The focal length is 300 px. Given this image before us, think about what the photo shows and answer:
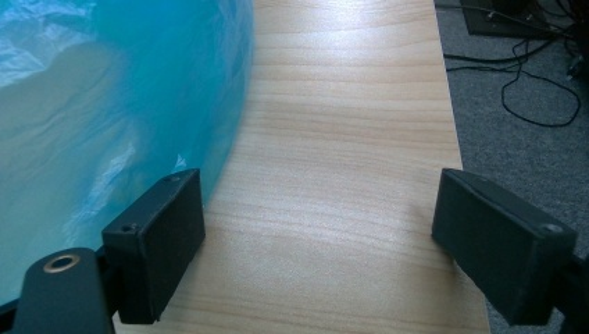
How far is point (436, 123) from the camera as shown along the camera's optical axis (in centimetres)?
12.5

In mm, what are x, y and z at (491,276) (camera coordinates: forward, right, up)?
(69, 46, -25)

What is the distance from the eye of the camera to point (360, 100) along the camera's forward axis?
0.430ft

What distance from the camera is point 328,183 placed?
0.112m

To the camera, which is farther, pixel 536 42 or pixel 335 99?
pixel 536 42

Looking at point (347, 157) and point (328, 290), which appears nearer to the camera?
point (328, 290)

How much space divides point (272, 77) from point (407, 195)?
7.7 centimetres

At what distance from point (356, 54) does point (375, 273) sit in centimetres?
10.0

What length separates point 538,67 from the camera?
109.8 cm

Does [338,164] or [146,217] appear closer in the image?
[146,217]

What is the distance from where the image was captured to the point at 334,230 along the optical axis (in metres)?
0.104

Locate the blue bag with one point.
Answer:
(104, 105)

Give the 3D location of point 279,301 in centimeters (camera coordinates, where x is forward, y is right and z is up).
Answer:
(9.4, -0.4, -4.2)

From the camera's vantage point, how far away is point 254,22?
156 millimetres

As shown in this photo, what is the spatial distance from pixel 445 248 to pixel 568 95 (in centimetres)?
133.1

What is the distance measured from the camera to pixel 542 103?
1023 millimetres

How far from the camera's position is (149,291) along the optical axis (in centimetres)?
6.4

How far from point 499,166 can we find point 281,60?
39.40 inches
